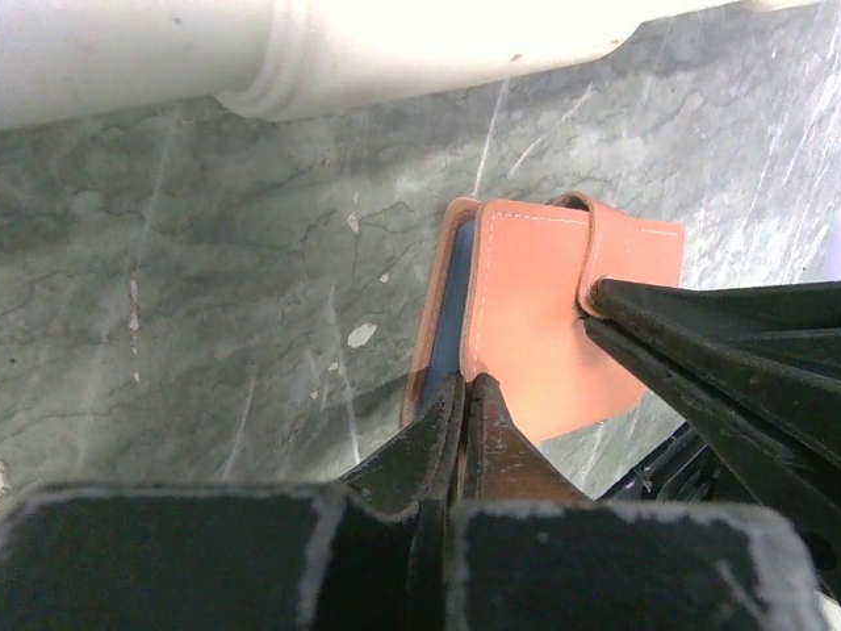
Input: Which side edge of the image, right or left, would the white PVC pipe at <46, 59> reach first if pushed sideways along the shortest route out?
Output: left
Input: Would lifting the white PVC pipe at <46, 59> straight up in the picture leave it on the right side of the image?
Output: no
